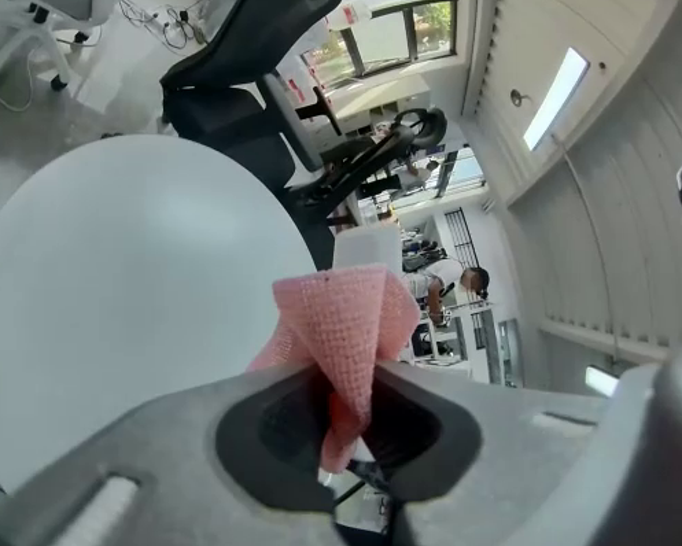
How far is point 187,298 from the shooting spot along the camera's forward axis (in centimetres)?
16.8

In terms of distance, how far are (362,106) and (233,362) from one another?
3.126 meters

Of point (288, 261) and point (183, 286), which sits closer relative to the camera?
point (183, 286)

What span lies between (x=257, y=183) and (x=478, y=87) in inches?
159.52

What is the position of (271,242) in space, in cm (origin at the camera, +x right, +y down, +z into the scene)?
(-10.8, -4.7, 31.0)

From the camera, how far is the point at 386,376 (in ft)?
0.266

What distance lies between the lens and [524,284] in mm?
2604

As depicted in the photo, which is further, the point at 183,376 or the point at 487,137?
the point at 487,137

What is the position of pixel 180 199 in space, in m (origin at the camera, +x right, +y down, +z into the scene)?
(-0.161, -0.071, 0.170)

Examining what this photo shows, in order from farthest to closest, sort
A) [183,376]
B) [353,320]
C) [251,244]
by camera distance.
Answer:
1. [251,244]
2. [183,376]
3. [353,320]

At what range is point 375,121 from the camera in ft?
8.080

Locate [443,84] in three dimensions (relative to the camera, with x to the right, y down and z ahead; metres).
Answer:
(1.550, -2.813, 2.221)

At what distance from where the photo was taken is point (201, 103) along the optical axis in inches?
16.77

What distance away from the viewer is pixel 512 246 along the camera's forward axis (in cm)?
266.4

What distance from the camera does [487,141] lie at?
8.898ft

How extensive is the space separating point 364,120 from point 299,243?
291.2 centimetres

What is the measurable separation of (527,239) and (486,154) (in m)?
1.538

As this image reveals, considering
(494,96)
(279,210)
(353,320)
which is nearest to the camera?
(353,320)

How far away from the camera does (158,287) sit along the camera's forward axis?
14.3cm

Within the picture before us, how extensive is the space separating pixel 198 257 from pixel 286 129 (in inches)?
12.26

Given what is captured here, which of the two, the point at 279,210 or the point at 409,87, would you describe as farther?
the point at 409,87

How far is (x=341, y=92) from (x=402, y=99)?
2.988 ft

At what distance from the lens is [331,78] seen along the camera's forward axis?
7.527ft
